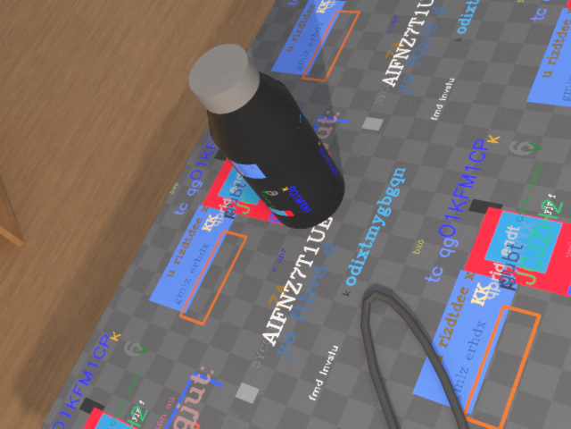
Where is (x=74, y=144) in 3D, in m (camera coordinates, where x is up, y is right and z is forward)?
(0.166, -0.501, 1.828)

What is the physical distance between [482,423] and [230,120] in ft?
0.57

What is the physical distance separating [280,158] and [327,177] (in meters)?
0.04

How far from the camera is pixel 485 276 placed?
0.37m

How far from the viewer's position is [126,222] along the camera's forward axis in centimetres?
163.1

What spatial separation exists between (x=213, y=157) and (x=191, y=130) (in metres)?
1.23

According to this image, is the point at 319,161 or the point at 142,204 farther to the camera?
the point at 142,204

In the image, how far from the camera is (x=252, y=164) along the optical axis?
0.37 metres

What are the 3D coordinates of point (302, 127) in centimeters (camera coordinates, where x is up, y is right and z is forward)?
(4.3, 0.9, 37.7)

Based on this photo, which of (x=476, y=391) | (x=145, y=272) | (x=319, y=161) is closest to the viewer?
(x=476, y=391)

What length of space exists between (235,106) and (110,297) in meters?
1.26

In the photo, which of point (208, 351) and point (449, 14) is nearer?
point (208, 351)

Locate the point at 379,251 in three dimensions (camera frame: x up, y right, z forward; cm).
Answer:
(-1.9, 4.9, 39.7)

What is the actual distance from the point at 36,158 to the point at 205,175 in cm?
149.5

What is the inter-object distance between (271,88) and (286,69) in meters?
0.14

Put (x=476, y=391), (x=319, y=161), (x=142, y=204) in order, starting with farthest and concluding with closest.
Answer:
1. (x=142, y=204)
2. (x=319, y=161)
3. (x=476, y=391)

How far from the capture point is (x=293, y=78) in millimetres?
485

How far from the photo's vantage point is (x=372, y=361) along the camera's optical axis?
36.4cm

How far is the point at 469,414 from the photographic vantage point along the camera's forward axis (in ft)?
1.11

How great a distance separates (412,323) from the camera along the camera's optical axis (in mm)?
365

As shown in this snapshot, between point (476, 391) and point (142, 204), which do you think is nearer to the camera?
point (476, 391)

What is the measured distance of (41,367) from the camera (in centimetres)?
152.4

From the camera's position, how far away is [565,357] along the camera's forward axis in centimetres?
33.4
